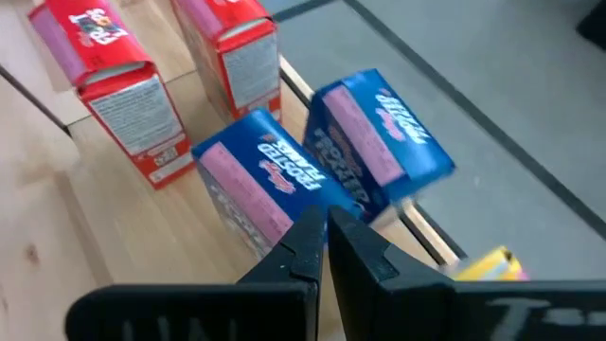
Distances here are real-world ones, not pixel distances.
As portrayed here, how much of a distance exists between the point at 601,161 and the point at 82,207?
190.5 cm

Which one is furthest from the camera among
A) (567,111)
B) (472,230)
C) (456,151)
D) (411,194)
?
(567,111)

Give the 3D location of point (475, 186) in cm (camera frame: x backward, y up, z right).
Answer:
(-126.8, -7.2, 72.2)

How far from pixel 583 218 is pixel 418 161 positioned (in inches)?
62.00

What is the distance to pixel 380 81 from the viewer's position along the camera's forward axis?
0.159 metres

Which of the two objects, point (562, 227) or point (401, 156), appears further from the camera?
point (562, 227)

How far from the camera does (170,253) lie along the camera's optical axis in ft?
0.765

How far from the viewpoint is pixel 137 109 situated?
0.172 metres

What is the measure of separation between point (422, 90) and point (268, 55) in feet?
4.738

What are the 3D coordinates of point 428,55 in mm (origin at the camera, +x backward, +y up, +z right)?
(-1582, 586, 655)

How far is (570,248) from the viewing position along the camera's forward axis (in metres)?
1.185

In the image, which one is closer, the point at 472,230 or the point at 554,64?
the point at 472,230

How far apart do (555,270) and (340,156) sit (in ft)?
4.605

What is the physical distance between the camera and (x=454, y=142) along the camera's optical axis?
1354 millimetres

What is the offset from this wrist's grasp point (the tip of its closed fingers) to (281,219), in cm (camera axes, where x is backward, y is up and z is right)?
(-1.4, -0.2, -1.9)

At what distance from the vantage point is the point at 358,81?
6.17 inches

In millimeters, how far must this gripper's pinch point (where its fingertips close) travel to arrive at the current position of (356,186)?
56

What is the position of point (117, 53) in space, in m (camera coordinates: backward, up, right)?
(-0.155, 0.059, -0.094)

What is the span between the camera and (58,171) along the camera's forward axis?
29.9 centimetres

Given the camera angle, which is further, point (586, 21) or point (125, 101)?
point (586, 21)

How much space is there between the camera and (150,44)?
0.381 m

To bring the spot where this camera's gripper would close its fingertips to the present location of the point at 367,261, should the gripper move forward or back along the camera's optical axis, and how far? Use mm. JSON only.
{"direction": "back", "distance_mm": 43}

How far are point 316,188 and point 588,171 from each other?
175.0cm

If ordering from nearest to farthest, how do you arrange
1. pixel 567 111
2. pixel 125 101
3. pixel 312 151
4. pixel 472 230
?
pixel 125 101 < pixel 312 151 < pixel 472 230 < pixel 567 111

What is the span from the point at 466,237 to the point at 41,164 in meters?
1.269

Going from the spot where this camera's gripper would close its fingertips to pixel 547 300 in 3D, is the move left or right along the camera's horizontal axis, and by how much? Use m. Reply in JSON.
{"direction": "right", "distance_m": 0.017}

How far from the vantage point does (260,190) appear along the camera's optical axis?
0.128 m
